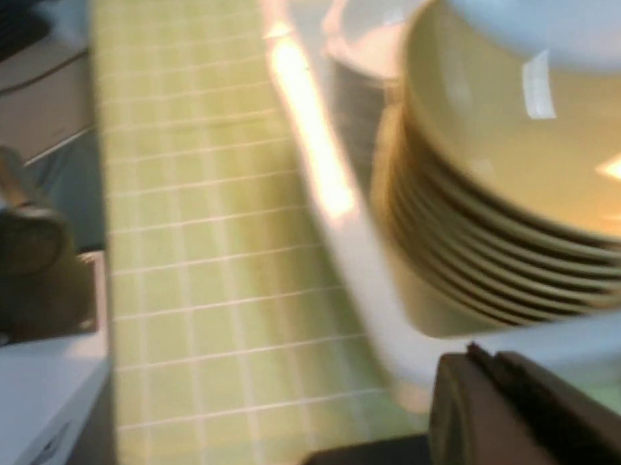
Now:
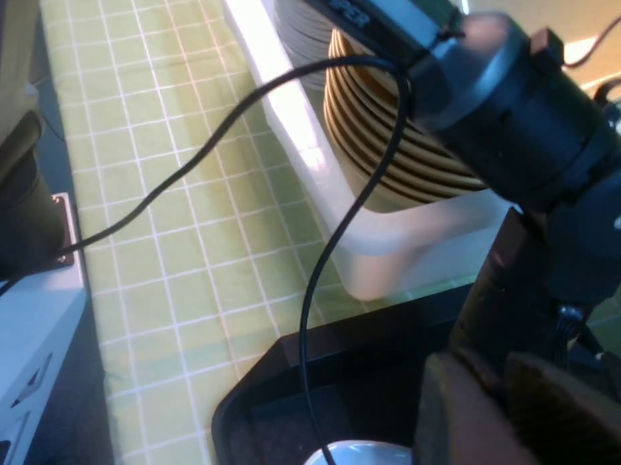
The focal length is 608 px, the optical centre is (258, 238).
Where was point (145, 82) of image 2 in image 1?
[191, 142]
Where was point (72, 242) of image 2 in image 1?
[100, 307]
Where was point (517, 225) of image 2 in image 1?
moved
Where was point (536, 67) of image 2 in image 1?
moved
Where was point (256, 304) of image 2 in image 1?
[290, 402]
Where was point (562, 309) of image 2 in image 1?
moved
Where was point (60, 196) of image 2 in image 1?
[90, 258]
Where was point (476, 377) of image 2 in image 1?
on the gripper
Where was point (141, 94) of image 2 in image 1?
[186, 155]
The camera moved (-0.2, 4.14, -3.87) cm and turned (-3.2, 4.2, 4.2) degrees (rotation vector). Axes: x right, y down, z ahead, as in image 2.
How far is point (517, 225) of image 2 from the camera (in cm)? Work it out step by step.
Match in image 1: it moved, so can't triangulate
Estimated depth ≈ 30.6 cm
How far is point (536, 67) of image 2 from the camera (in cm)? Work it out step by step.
Match in image 1: it moved, so can't triangulate
Estimated depth ≈ 26.5 cm
